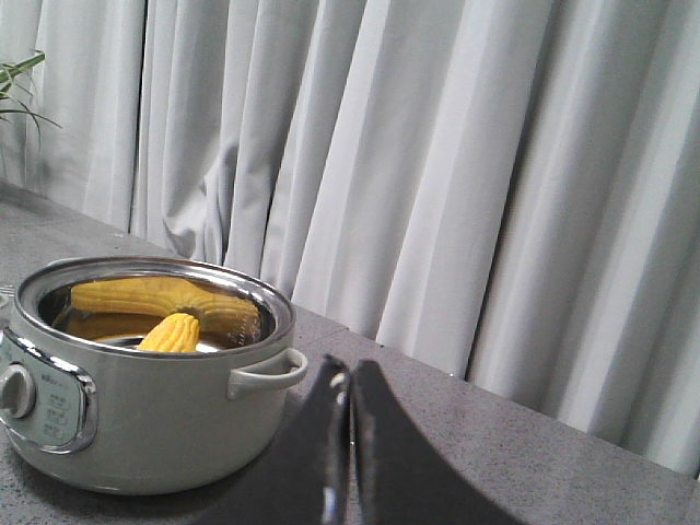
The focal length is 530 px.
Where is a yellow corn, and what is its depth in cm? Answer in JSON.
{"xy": [172, 334], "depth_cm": 52.5}
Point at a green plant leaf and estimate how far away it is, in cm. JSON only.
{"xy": [24, 66], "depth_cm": 123.2}
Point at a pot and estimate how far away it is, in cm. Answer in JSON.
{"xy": [165, 427], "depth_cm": 39.4}
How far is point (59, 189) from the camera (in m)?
1.308
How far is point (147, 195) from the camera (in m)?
1.118
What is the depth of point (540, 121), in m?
0.705
